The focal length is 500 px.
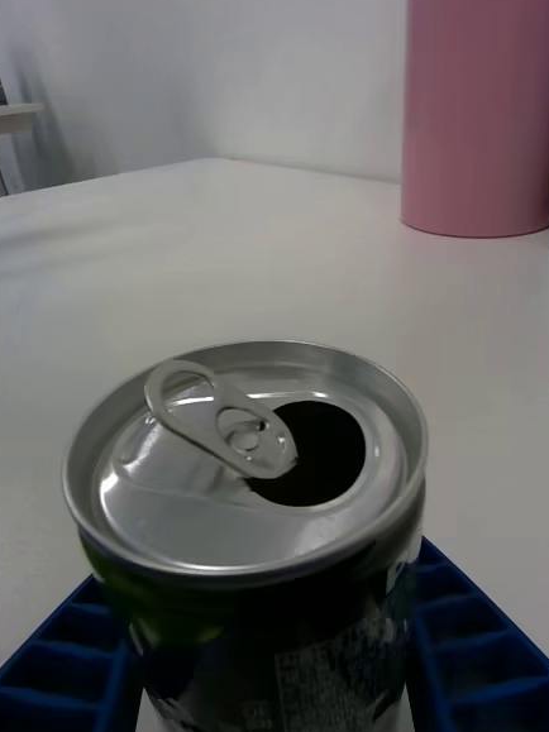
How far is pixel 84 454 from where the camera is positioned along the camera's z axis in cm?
7.2

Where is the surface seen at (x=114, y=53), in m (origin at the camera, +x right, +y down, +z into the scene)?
(-0.385, -0.752, 1.199)

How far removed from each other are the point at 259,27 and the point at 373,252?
21.73 inches

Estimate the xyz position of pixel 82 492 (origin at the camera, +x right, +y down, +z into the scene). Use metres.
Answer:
(-0.027, 0.018, 0.069)

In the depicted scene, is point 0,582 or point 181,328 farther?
point 181,328

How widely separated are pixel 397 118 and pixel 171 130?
0.644 meters

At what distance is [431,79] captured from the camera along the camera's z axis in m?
0.421

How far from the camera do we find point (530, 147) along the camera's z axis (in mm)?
413

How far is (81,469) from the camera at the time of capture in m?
0.071

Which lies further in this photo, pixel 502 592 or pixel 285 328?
pixel 285 328

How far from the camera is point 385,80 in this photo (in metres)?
0.638

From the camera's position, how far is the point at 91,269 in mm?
469

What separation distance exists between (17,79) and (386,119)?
184.3 cm

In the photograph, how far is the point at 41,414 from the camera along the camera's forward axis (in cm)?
26.5

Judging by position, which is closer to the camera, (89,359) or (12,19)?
(89,359)

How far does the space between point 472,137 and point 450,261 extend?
10.6 centimetres

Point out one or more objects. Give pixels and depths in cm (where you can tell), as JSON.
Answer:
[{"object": "pink bin", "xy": [490, 99], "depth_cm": 39.9}, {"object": "can", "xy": [251, 527]}]

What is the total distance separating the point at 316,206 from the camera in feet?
1.992
